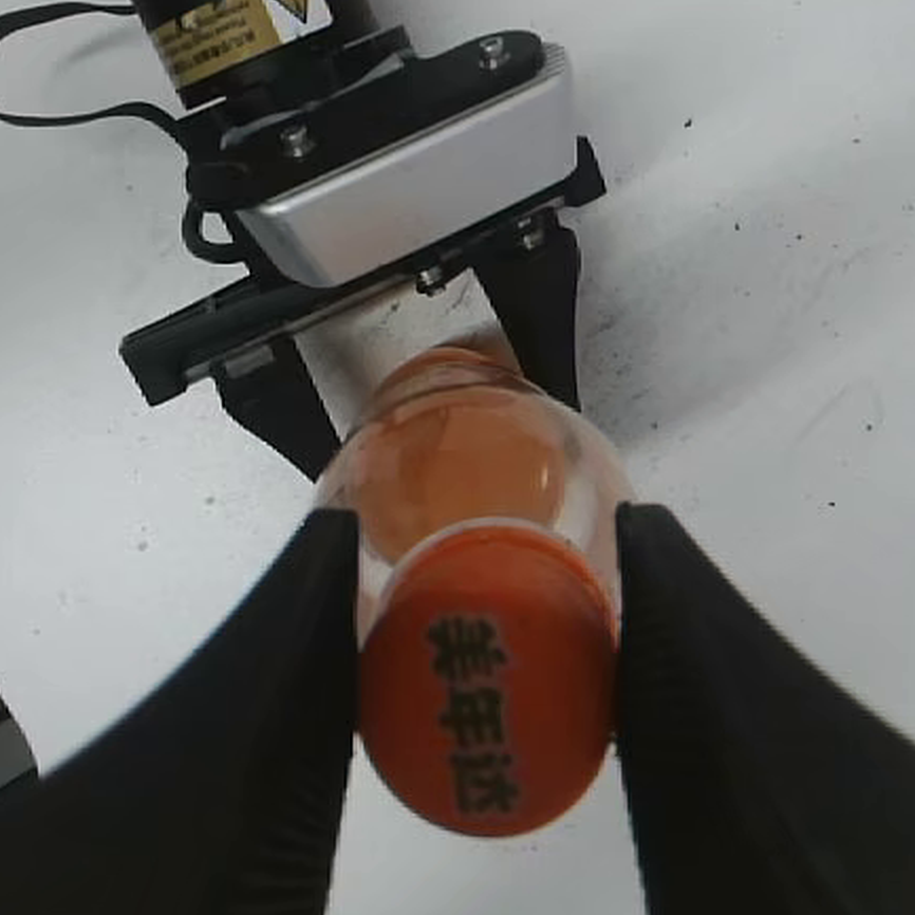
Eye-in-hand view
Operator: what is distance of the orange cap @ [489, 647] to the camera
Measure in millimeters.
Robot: 106 millimeters
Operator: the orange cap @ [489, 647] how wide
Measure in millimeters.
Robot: 26 millimeters
